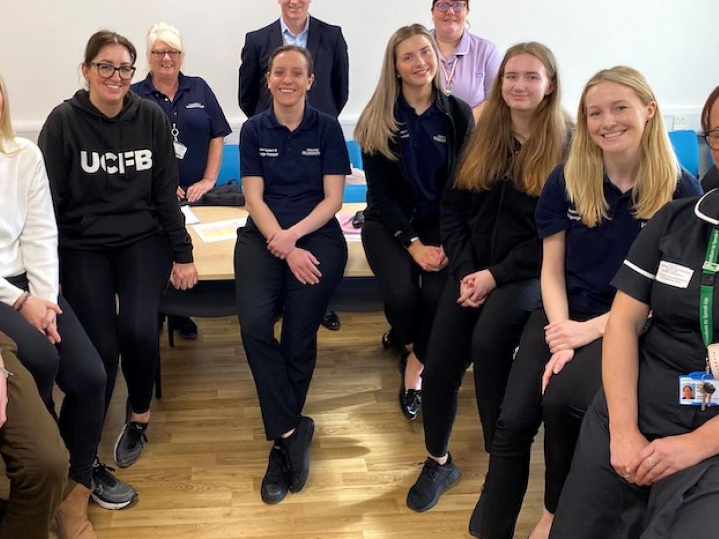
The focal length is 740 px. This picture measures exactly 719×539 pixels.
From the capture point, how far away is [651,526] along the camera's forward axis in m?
1.55

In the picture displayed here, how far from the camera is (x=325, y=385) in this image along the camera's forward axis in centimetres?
330

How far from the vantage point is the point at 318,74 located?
156 inches

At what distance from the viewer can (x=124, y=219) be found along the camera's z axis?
8.62ft

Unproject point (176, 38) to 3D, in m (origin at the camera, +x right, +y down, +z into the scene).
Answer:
(-0.90, -1.14, 3.57)

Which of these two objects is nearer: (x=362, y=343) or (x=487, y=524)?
(x=487, y=524)

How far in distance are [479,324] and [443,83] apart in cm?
102

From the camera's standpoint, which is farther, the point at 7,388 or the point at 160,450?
the point at 160,450

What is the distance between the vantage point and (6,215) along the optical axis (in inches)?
89.4

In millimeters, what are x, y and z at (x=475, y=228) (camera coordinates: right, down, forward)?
(399, -141, 2585)

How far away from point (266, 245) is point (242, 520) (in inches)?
38.2

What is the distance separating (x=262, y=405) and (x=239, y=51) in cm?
313

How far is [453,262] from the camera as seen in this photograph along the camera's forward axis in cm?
260

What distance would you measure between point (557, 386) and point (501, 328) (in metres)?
0.36

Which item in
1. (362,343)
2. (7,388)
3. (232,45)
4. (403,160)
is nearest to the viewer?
(7,388)

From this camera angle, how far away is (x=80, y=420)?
227cm

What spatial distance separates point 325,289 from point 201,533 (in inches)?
36.2

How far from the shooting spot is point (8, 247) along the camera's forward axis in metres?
2.30

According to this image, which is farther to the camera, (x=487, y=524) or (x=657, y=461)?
(x=487, y=524)

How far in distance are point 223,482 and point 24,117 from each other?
3.43m

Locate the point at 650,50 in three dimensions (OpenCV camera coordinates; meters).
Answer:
(2.07, -1.57, 5.44)

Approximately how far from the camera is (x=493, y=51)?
12.2 feet

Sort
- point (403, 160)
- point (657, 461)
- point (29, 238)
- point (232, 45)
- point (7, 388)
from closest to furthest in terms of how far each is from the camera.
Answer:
point (657, 461) → point (7, 388) → point (29, 238) → point (403, 160) → point (232, 45)
